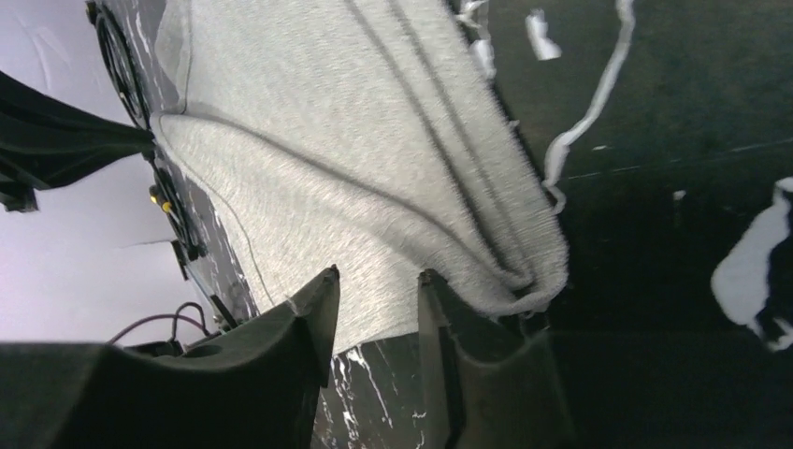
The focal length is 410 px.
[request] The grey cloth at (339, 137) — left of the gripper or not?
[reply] Yes
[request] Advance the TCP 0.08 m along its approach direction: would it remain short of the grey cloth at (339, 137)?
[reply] No
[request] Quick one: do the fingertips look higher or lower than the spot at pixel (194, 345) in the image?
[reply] Higher
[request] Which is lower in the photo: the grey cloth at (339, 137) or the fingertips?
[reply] The fingertips
